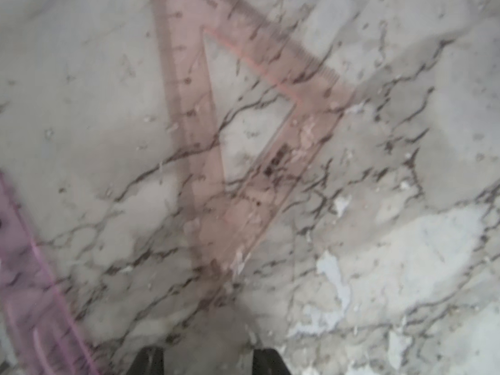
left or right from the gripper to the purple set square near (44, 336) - left
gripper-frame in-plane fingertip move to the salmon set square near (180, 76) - 0.8 centimetres to the left, 7.4 centimetres up
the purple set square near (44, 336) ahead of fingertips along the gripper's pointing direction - 0.6 centimetres
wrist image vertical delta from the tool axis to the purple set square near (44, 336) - 0.4 centimetres up
